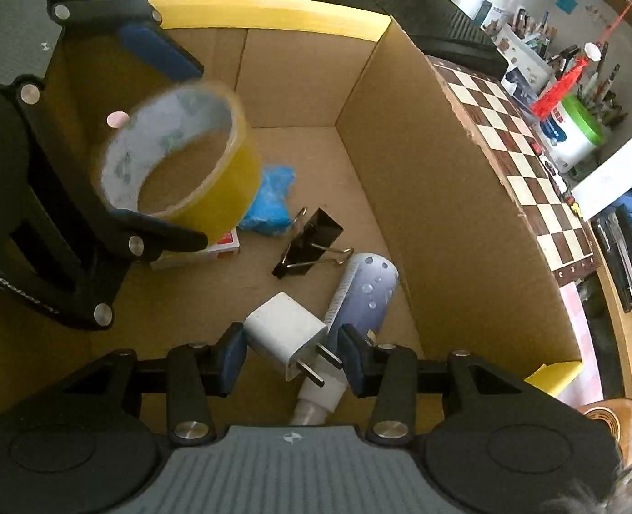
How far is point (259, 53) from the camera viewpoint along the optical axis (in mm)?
189

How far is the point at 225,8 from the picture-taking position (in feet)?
0.489

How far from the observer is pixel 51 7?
6.5 centimetres

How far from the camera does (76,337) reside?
13.7cm

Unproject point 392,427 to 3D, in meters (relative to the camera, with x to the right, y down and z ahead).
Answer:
(0.015, 0.033, 0.059)

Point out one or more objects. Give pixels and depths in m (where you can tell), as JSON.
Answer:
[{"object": "white plug adapter", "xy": [285, 335], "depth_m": 0.129}, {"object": "yellow tape roll", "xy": [180, 162]}]

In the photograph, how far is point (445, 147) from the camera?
0.175 meters

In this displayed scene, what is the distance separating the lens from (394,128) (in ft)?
0.694

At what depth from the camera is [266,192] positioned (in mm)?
202

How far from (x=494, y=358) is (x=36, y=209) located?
0.203m

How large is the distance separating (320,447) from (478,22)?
2.343 ft

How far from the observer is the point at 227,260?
0.669ft

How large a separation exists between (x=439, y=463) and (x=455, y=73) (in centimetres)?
40.4

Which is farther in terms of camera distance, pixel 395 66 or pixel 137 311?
pixel 395 66

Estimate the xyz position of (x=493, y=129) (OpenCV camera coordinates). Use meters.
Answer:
(0.187, -0.130, 0.301)

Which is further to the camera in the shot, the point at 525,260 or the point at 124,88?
the point at 124,88

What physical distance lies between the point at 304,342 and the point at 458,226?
0.108m

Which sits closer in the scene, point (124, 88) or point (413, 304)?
point (124, 88)
